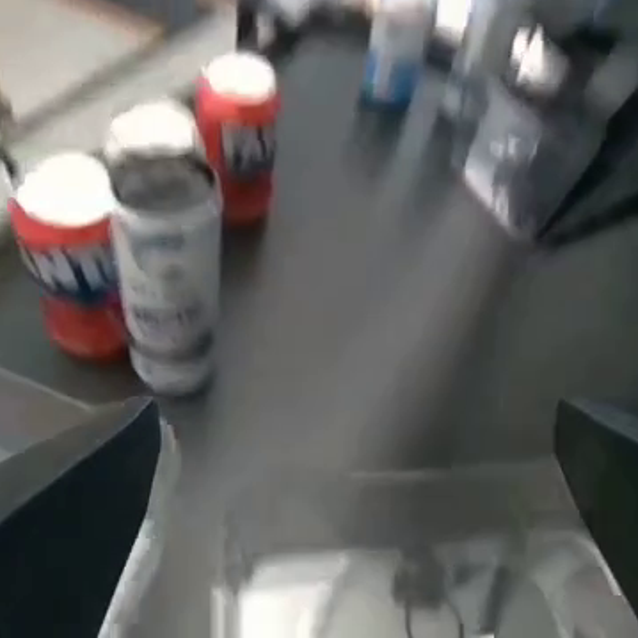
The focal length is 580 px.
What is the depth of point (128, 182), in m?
0.29
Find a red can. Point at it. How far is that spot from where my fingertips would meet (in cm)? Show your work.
Where the fingertips would meet: at (367, 424), depth ~ 11.0 cm
Red can: at (235, 96), depth ~ 41.9 cm
Forward = object depth - fingertip depth = 41.9 - 11.0 = 30.9 cm
Right of the fingertips ~ -6.7 cm
Down from the fingertips ~ -18.4 cm
Total distance = sqrt(forward**2 + right**2 + down**2) = sqrt(30.9**2 + (-6.7)**2 + (-18.4)**2) = 36.6 cm
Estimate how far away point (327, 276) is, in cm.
48.8
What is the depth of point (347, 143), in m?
0.62
